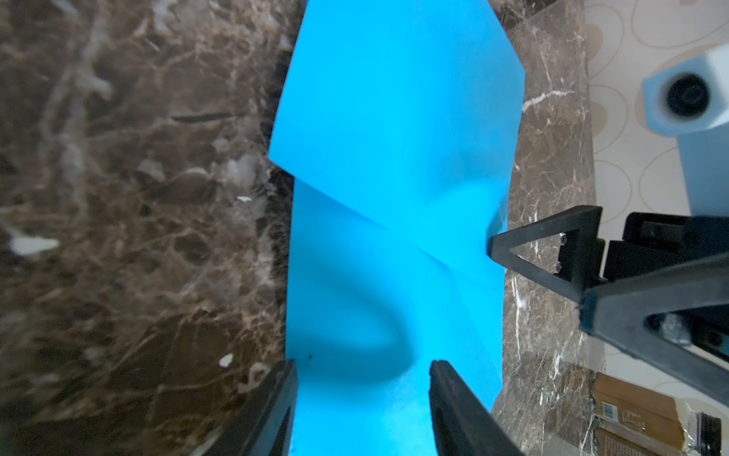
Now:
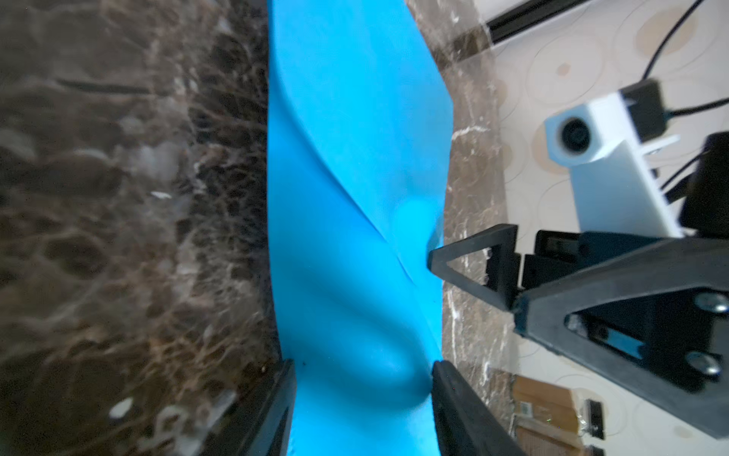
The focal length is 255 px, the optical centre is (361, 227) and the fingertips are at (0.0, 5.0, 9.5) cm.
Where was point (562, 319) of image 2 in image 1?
[643, 320]
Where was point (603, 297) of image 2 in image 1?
[701, 299]
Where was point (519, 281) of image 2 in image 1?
[601, 271]
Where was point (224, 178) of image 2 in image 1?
[289, 180]
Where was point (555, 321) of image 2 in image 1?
[632, 322]
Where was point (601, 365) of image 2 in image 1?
[693, 376]
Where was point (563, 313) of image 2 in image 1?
[643, 314]
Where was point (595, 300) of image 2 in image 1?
[690, 302]
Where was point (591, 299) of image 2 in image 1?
[684, 300]
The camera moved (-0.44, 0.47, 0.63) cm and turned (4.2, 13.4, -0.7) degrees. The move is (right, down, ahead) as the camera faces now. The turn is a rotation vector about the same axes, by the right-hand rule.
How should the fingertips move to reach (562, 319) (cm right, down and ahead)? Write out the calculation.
Match in image 1: (643, 320)
Lens distortion: small
With the camera's turn undone = (643, 320) rotated by (-4.2, -13.4, 0.7) degrees = (540, 324)
Parallax in x = 540 - 562 = -22 px
Pixels from centre = 540 - 361 = 179 px
Depth = (focal length · move right - pixels from centre · move ahead) / parallax = (255 · (-0.44) - 179 · 0.63) / (-22) = (-112.2 - 112.77) / (-22) = -224.97 / (-22) = 10.2 cm
Right of the camera ≈ 8.1 cm
Down from the camera ≈ 3.4 cm
From the fingertips = (right, down, depth) - fingertips = (8.1, 3.4, 10.2) - (0.0, 5.0, 9.5) = (8.1, -1.6, 0.7) cm
Is that point where the fingertips would close? no
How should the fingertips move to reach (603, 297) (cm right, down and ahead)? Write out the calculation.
Match in image 1: (701, 299)
Lens distortion: small
With the camera's turn undone = (701, 299) rotated by (-4.2, -13.4, 0.7) degrees = (577, 304)
Parallax in x = 577 - 603 = -26 px
Pixels from centre = 577 - 361 = 216 px
Depth = (focal length · move right - pixels from centre · move ahead) / parallax = (255 · (-0.44) - 216 · 0.63) / (-26) = (-112.2 - 136.08) / (-26) = -248.28 / (-26) = 9.5 cm
Right of the camera ≈ 9.1 cm
Down from the camera ≈ 2.4 cm
From the fingertips = (right, down, depth) - fingertips = (9.1, 2.4, 9.5) - (0.0, 5.0, 9.5) = (9.1, -2.6, 0.0) cm
Is that point where the fingertips would close? no
